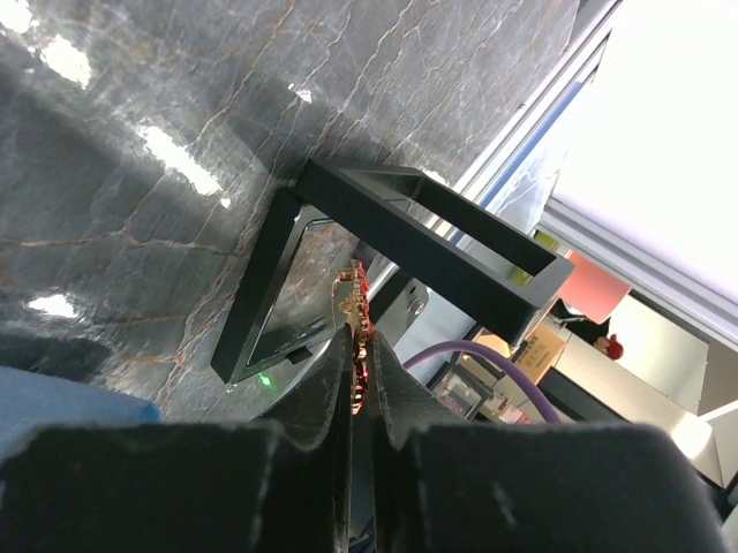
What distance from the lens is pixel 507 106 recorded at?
0.230 m

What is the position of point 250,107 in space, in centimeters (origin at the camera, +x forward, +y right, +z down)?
(9.9, -2.6, -3.8)

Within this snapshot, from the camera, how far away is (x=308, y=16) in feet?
0.316

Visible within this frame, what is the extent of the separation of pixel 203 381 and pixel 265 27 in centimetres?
11.4

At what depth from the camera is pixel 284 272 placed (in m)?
0.133

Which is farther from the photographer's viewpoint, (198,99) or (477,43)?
(477,43)

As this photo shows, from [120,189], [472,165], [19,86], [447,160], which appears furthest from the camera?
[472,165]

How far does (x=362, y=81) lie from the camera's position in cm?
12.4

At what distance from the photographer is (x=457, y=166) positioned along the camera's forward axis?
0.735 ft

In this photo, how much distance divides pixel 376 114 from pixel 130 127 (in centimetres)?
7.9

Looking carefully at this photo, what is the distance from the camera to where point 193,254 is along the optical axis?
11.2 centimetres

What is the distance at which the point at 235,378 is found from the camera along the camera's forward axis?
14.9cm

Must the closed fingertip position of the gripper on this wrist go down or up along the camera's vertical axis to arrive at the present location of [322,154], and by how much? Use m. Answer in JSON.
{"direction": "up", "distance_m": 0.056}

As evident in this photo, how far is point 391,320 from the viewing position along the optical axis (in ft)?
0.895

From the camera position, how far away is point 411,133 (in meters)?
0.164

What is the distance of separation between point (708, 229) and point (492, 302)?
1.334 ft

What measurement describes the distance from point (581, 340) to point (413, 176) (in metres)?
4.496

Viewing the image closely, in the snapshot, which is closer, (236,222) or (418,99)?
(236,222)

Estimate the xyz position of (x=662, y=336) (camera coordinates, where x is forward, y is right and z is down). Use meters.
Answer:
(3.797, 2.512, 0.504)

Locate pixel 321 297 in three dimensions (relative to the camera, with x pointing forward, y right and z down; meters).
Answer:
(0.181, -0.018, 0.008)

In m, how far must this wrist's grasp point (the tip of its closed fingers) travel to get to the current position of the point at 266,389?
0.076

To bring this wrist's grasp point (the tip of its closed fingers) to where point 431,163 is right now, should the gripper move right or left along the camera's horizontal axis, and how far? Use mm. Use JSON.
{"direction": "right", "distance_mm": 30}

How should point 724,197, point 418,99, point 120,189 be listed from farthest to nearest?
point 724,197 > point 418,99 > point 120,189

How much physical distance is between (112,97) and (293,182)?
0.188ft

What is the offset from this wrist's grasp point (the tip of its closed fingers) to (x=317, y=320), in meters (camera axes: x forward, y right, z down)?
(0.041, -0.019, -0.003)
